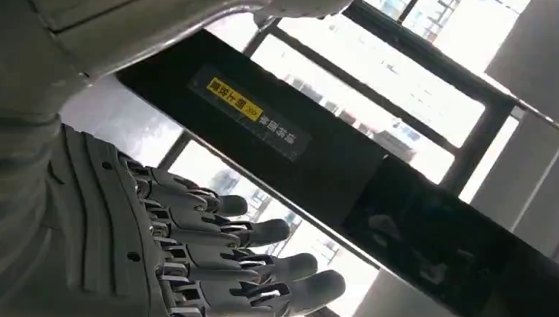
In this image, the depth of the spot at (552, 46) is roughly 244.5 cm.
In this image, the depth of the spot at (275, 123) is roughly 49.9 cm.
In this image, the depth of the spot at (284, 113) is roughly 50.3 cm.
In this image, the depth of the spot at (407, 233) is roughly 48.1 cm.
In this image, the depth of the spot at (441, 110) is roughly 266.9 cm.
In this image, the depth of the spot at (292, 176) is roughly 48.5 cm.
